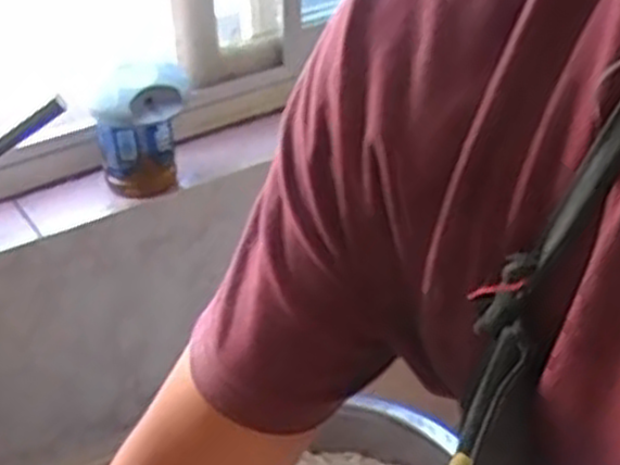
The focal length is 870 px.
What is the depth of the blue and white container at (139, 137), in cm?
99.4
